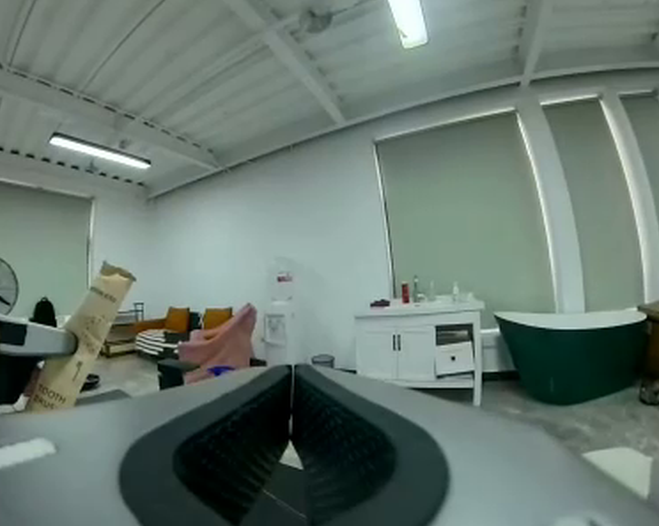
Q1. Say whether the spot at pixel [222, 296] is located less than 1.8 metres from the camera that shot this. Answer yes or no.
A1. no

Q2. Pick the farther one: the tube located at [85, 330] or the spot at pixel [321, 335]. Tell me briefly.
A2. Probably the spot at pixel [321, 335].

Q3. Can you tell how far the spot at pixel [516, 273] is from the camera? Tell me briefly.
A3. Roughly 2.19 metres from the viewpoint.

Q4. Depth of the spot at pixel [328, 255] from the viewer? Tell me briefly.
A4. About 2.79 metres.

